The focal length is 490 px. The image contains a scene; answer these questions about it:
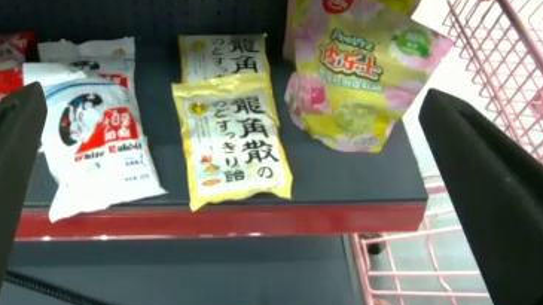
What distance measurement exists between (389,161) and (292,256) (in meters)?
0.373

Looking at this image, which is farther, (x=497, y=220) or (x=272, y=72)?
(x=272, y=72)

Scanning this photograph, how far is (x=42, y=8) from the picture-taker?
649 millimetres

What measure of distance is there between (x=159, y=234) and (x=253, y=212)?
4.56 inches

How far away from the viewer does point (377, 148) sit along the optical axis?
0.657 meters

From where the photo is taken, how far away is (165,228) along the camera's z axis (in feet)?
1.905

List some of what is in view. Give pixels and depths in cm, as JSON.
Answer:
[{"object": "yellow bag", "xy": [232, 137], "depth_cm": 61.7}]

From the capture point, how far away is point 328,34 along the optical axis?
1.866 feet

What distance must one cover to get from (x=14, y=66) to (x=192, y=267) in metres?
0.495

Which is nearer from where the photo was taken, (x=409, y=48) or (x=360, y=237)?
(x=409, y=48)

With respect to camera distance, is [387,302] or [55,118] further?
[387,302]

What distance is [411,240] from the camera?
1138mm

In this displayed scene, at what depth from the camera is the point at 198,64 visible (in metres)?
0.686

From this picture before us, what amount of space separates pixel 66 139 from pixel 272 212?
26.6 cm

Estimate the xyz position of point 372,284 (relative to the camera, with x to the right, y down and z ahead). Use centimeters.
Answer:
(19.4, 25.9, 101.1)

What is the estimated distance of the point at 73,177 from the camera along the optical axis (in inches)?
21.28

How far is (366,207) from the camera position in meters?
0.628

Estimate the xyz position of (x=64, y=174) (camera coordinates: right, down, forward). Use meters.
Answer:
(-0.241, 0.027, 0.545)
